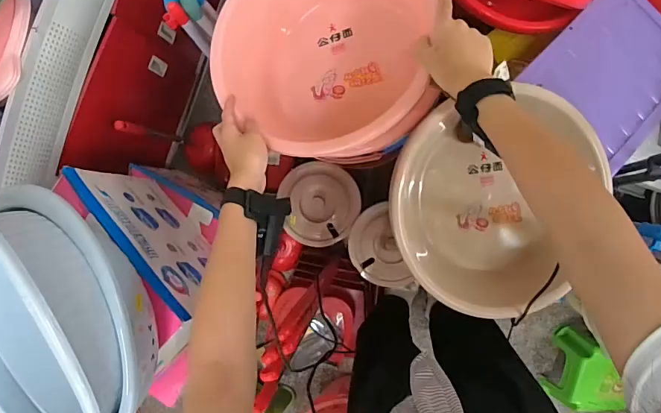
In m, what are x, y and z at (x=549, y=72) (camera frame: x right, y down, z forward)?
(0.409, -0.232, 0.748)

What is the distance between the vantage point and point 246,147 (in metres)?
0.557

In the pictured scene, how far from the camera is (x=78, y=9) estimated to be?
0.742 meters

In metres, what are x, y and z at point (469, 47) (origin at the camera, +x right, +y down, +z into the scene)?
(0.152, -0.167, 0.455)

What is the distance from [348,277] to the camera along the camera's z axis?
4.451 ft

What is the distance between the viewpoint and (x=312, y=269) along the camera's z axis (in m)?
1.361

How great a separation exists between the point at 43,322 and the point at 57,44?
1.984ft

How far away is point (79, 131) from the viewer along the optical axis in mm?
880

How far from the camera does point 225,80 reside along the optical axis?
0.636m

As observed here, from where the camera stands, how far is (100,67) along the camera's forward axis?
0.870 meters

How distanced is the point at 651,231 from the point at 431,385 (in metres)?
0.405

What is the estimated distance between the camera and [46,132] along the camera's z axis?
0.785 metres

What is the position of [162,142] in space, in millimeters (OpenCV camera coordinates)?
(-480, -173, 1238)

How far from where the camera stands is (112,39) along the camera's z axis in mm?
874
